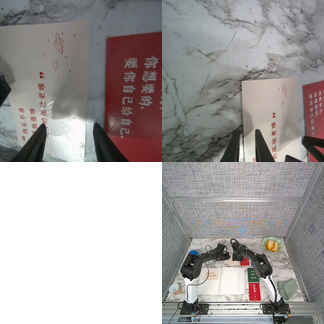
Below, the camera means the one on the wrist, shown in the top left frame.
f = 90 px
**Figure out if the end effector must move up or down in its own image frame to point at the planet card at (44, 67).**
up

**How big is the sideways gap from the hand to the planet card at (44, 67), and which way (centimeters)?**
left by 2.7

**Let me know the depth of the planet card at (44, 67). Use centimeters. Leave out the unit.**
9.4

